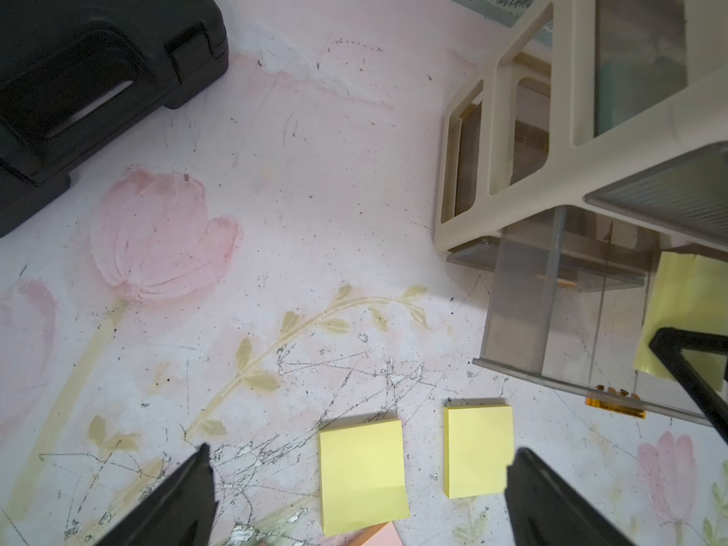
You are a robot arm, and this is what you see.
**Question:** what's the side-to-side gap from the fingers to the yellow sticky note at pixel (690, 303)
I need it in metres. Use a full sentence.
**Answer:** To be in line with the yellow sticky note at pixel (690, 303), the fingertips should slide 0.212 m to the right.

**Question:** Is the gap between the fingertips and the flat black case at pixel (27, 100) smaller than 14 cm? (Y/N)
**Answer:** N

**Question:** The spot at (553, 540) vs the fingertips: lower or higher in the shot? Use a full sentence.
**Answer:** In the shot, the spot at (553, 540) appears lower than the fingertips.

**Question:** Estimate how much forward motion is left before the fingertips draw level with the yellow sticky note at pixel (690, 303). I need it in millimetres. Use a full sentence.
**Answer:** For the fingertips to be even with the yellow sticky note at pixel (690, 303), the arm must advance 121 mm.

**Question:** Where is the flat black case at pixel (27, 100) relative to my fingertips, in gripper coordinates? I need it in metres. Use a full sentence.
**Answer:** The TCP reaches the flat black case at pixel (27, 100) after a tool-frame translation of 0.225 m to the left, 0.092 m up and 0.187 m forward.

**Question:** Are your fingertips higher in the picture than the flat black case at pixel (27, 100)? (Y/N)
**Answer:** N.

